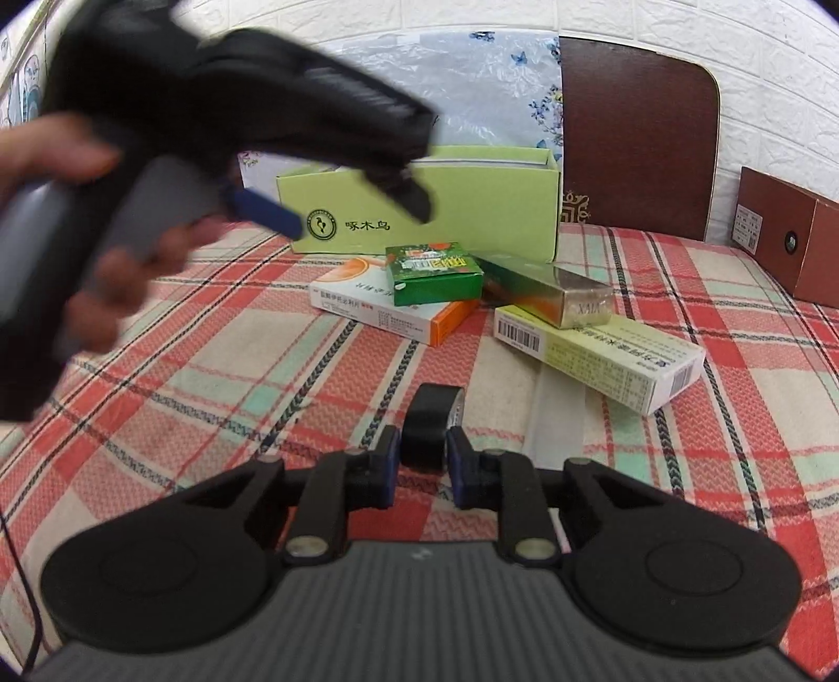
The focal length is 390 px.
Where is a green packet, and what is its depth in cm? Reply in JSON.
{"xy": [426, 273], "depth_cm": 25.5}
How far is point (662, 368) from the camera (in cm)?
15.7
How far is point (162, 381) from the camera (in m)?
0.238
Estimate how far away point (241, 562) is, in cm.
4.9
